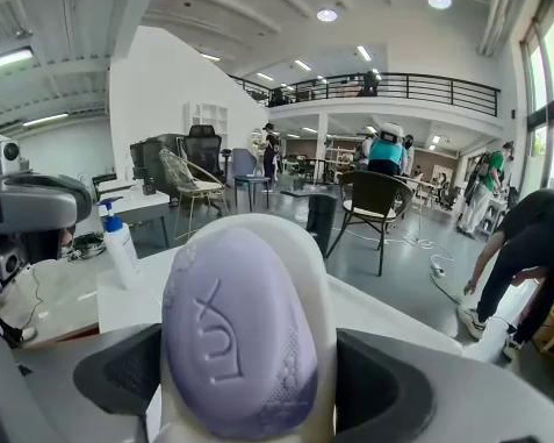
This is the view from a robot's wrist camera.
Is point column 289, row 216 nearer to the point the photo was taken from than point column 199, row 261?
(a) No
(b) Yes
a
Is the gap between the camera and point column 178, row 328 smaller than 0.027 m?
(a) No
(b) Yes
a
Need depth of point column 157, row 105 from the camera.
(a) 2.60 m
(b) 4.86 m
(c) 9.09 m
a
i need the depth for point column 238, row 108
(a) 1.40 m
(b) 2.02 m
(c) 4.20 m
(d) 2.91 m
c
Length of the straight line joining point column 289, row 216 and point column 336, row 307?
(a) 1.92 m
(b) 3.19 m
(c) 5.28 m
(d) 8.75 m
a
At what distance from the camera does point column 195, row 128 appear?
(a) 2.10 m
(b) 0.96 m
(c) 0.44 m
a
